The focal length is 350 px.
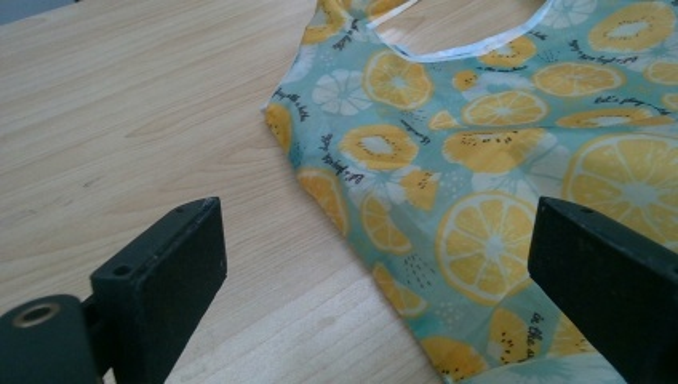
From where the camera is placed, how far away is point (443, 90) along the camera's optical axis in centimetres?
25.0

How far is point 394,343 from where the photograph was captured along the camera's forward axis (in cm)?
17.4

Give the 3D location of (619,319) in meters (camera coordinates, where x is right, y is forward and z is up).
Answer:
(0.056, 0.069, -0.025)

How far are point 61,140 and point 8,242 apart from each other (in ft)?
0.251

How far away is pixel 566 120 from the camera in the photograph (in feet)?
0.731

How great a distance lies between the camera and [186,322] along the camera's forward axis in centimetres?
7.6

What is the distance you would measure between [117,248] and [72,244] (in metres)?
0.029

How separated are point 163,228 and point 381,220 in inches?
4.50

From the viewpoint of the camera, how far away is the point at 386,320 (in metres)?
0.180

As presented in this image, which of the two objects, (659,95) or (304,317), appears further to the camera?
(659,95)

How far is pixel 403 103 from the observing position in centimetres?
23.7

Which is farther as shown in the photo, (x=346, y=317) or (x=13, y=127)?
(x=13, y=127)

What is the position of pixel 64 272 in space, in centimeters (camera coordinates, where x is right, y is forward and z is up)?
(-15.6, 19.6, -4.6)

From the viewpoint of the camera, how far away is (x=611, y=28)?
0.271 m

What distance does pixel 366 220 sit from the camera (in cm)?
17.9

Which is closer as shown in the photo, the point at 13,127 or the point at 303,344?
the point at 303,344

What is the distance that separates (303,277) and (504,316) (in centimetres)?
10.1

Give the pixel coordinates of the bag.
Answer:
(494, 160)
